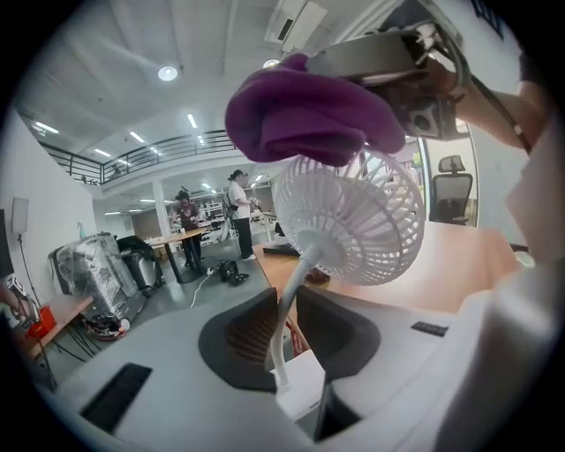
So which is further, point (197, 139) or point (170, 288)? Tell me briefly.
Point (197, 139).
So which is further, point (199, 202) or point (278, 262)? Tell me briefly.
Point (199, 202).
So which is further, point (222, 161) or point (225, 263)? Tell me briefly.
Point (222, 161).
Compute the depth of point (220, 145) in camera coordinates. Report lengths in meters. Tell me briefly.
Maybe 3.71 meters.
